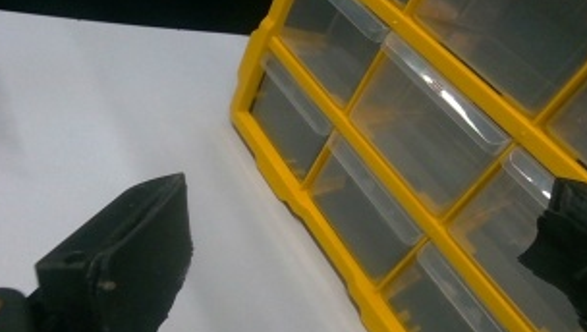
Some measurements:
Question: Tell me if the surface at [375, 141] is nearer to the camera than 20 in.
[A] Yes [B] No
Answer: A

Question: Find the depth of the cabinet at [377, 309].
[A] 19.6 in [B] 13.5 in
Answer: B

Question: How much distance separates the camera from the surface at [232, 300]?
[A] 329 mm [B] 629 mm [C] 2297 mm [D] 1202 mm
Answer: A

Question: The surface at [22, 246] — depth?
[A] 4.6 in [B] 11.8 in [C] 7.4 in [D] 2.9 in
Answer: B

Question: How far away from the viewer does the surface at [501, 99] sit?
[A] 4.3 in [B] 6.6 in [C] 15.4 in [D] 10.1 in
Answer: D

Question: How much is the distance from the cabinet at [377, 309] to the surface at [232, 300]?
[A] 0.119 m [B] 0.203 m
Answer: A

